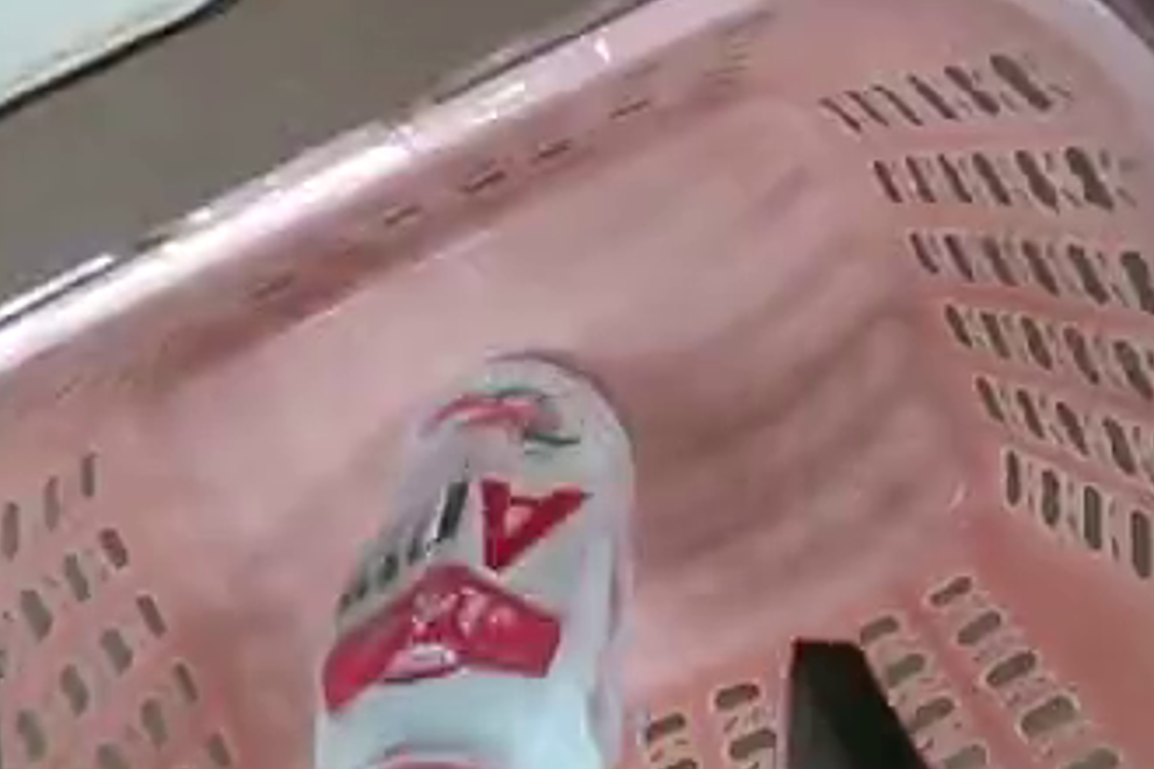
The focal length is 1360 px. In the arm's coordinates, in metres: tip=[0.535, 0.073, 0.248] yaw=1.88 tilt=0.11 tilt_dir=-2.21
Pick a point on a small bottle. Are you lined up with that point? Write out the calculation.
Small bottle: pixel (473, 672)
Spot straight below the gripper: (496, 405)
Gap right in the picture ≈ 0.005 m
Gap up in the picture ≈ -0.017 m
Picture right, in the arm's axes = (cos(yaw), sin(yaw)) = (cos(1.88), sin(1.88)) = (-0.304, 0.953)
Picture up, in the arm's axes = (-sin(yaw), cos(yaw)) = (-0.953, -0.304)
Move = gap right × picture right + gap up × picture up = 0.005 × (-0.304, 0.953) + (-0.017) × (-0.953, -0.304) = (0.015, 0.010) m
Goal = tip + move = (0.535, 0.073) + (0.015, 0.010) = (0.550, 0.083) m
Distance to move = √(0.015² + 0.010²) = 0.018 m
Lined up (within 0.02 m)? 0.018 < 0.02, so yes
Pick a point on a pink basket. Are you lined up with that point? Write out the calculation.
Pink basket: pixel (907, 211)
Spot straight below the gripper: (496, 405)
Gap right in the picture ≈ 0.106 m
Gap up in the picture ≈ 0.046 m
Picture right, in the arm's axes = (cos(yaw), sin(yaw)) = (cos(1.88), sin(1.88)) = (-0.304, 0.953)
Picture up, in the arm's axes = (-sin(yaw), cos(yaw)) = (-0.953, -0.304)
Move = gap right × picture right + gap up × picture up = 0.106 × (-0.304, 0.953) + 0.046 × (-0.953, -0.304) = (-0.076, 0.087) m
Goal = tip + move = (0.535, 0.073) + (-0.076, 0.087) = (0.459, 0.160) m
Distance to move = √((-0.076)² + 0.087²) = 0.116 m
Lined up (within 0.02 m)? 0.116 ≥ 0.02, so no
